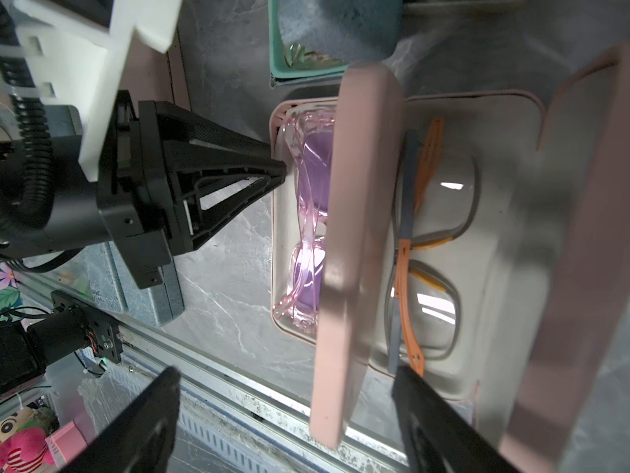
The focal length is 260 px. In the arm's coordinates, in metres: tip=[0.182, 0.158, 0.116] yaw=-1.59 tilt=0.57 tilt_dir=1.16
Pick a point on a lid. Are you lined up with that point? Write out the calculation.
Lid: at (371, 97)
Where the gripper would land: (307, 341)
Gap right in the image ~ 0.017 m
Gap up in the image ~ 0.091 m
Image right, in the arm's axes = (cos(yaw), sin(yaw)) = (cos(-1.59), sin(-1.59)) = (-0.019, -1.000)
Image up, in the arm's axes = (-sin(yaw), cos(yaw)) = (1.000, -0.019)
Move = gap right * image right + gap up * image up = 0.017 * (-0.019, -1.000) + 0.091 * (1.000, -0.019) = (0.091, -0.019) m
Target = tip + move = (0.182, 0.158) + (0.091, -0.019) = (0.273, 0.139) m
Length of the move = sqrt(0.091**2 + (-0.019)**2) = 0.093 m
Lined up (within 0.02 m)? 0.093 >= 0.02, so no
